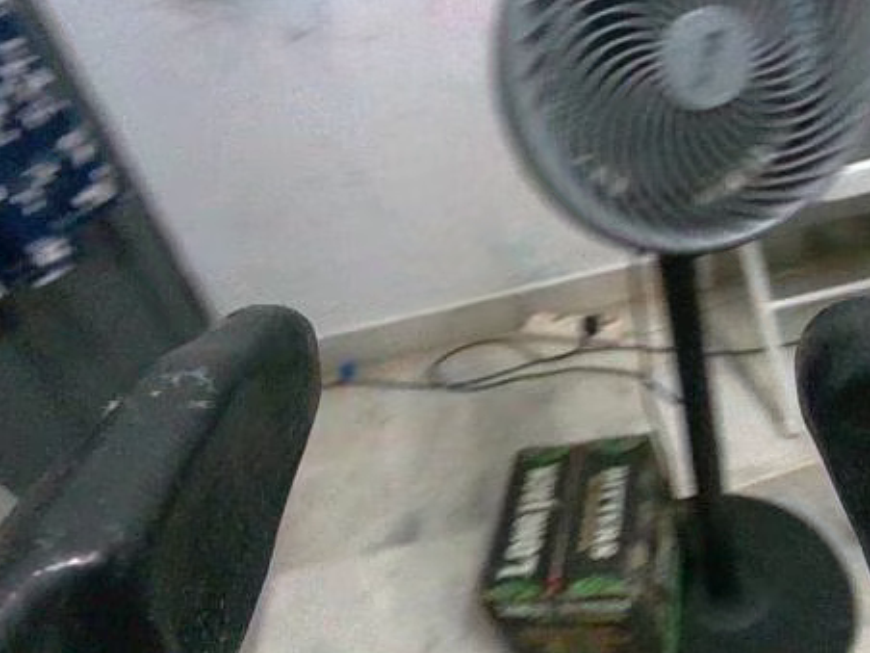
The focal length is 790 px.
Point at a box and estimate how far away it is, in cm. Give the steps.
Location: (582, 565)
Edge pixels: (489, 555), (678, 555)
Apparent size = 678 - 489 = 189 px
True size ~ 21.4 cm
Distance = focal length * true size / apparent size = 790 * 21.4 / 189 = 89.4 cm
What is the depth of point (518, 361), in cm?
135.0
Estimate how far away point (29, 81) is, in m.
0.939
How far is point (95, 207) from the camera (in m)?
0.996
